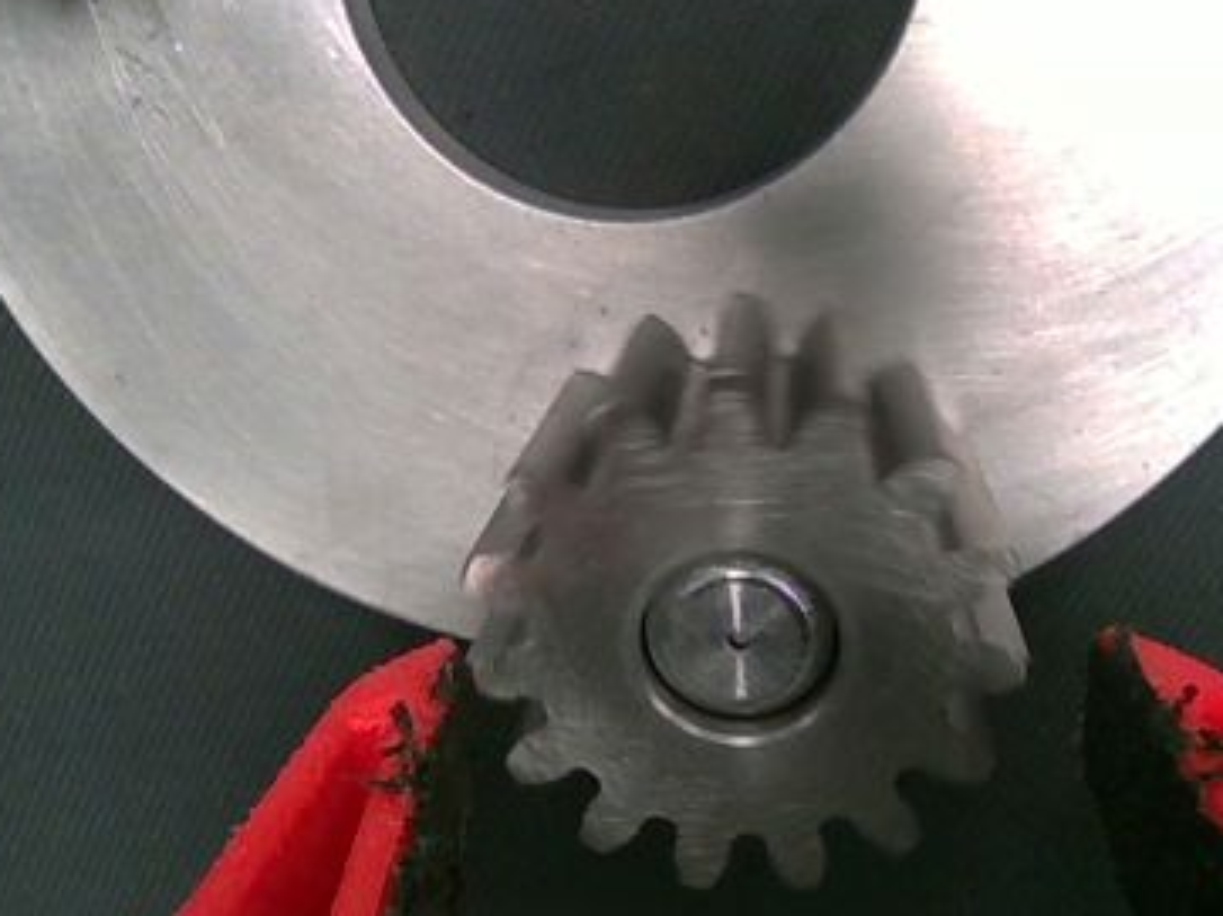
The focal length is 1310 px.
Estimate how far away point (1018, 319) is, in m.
0.115
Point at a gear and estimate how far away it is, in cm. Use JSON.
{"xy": [741, 569], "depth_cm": 9.2}
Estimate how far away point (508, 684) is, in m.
0.096
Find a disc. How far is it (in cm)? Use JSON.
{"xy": [1103, 187], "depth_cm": 11.2}
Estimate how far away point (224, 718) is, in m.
0.137
